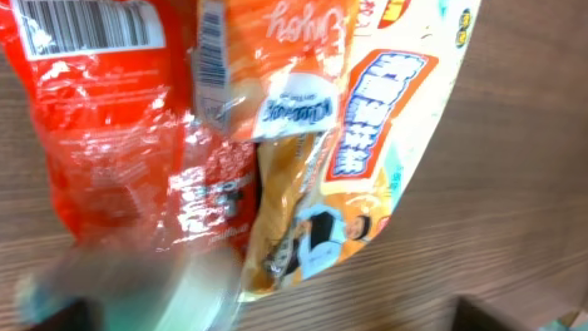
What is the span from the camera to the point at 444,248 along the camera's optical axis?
403mm

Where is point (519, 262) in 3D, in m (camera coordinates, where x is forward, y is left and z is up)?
(0.536, -0.290, -0.126)

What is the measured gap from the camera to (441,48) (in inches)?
8.40

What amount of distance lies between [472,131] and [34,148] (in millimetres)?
305

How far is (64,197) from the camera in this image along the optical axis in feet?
0.499

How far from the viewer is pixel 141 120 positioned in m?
0.145

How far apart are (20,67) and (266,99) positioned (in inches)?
3.09

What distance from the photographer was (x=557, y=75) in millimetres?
371

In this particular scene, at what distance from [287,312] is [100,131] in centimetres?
22.2

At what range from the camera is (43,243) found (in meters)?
0.183

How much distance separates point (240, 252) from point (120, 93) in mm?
105

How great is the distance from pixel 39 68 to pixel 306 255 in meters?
0.156

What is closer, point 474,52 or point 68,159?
point 68,159

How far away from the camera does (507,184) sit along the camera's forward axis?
41.5 cm

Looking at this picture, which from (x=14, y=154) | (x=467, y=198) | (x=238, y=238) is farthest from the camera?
(x=467, y=198)

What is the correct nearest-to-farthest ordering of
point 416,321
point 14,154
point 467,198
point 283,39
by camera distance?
1. point 283,39
2. point 14,154
3. point 467,198
4. point 416,321

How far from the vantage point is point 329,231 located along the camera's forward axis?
239mm

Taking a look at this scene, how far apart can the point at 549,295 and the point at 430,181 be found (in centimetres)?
50.9

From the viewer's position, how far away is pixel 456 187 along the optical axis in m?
0.363

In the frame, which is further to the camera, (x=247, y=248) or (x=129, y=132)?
(x=247, y=248)

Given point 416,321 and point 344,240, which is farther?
point 416,321

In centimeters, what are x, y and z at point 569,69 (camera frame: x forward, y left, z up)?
(37.8, -24.7, 8.6)

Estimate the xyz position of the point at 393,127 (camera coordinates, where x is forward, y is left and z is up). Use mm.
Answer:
(234, -56, 21)
